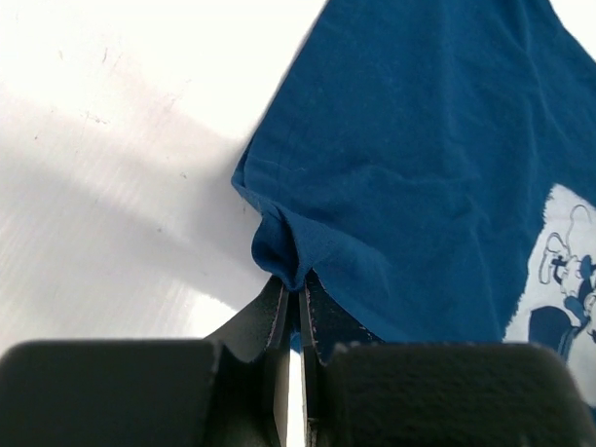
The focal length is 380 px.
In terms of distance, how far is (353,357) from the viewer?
1.36 inches

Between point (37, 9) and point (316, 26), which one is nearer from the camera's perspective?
point (37, 9)

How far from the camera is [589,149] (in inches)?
14.75

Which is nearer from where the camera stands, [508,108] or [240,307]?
[240,307]

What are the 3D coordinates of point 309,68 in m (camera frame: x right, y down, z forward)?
(0.007, -0.099, 0.245)

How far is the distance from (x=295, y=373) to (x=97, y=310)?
0.367ft

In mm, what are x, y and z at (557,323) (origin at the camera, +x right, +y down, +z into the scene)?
(235, 91, 341)

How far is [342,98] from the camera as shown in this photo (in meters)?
0.254

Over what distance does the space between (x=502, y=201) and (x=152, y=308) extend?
276 millimetres

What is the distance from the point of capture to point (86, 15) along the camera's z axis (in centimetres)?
19.6

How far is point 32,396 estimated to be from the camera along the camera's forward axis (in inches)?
1.21

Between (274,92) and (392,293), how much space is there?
0.146 metres

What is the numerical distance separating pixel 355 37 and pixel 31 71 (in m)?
0.193

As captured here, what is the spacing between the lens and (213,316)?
0.214 meters

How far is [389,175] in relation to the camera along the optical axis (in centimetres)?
26.3

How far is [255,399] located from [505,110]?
34.4 centimetres

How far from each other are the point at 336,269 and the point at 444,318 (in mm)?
104

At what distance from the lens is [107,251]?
0.194 meters

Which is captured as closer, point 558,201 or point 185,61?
point 185,61

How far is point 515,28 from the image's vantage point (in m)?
0.331

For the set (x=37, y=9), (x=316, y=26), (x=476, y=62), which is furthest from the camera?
(x=476, y=62)

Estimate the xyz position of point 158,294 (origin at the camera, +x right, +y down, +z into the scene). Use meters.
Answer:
(-0.075, 0.038, 0.203)

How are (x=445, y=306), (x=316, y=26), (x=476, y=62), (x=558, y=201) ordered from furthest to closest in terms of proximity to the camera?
(x=558, y=201)
(x=476, y=62)
(x=445, y=306)
(x=316, y=26)
